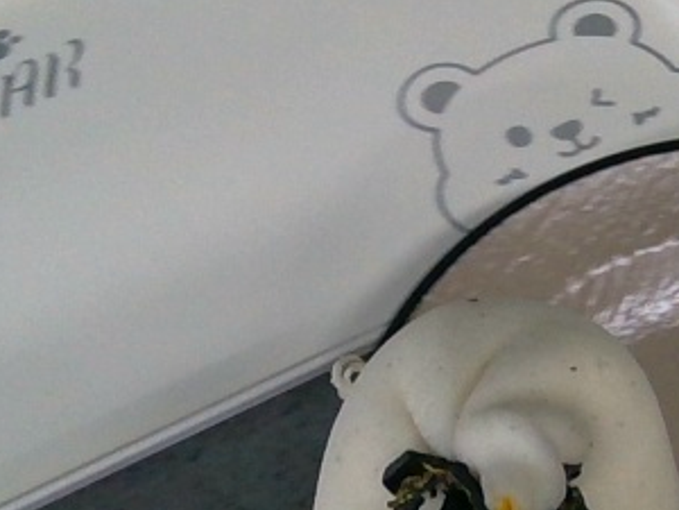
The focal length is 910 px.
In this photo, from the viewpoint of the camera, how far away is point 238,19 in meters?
0.408

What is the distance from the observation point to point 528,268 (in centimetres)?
25.2

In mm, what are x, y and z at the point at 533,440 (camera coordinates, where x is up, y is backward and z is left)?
(-19, -91, -20)

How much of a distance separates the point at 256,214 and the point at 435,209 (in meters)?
0.067

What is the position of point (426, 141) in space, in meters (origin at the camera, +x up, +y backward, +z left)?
(0.043, -0.349, -0.034)

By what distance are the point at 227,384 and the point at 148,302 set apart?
48 mm

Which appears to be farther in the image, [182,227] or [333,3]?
[333,3]

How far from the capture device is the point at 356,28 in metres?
0.393

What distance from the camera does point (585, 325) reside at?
11.0 centimetres

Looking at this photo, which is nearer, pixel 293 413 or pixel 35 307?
pixel 293 413

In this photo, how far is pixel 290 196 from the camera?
13.62 inches

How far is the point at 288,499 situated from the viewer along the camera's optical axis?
10.92 inches

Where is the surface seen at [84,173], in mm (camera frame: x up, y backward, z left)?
(32, -372, 100)

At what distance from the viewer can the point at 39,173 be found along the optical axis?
0.377 m

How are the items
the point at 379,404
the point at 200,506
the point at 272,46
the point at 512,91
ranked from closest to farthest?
1. the point at 379,404
2. the point at 200,506
3. the point at 512,91
4. the point at 272,46

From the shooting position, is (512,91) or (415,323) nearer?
(415,323)

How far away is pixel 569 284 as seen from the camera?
0.830 ft

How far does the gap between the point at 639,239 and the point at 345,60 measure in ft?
0.561

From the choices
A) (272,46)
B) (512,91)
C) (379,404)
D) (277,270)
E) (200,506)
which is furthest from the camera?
(272,46)

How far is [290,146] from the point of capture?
36.0 centimetres

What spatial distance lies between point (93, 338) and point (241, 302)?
5.4 centimetres
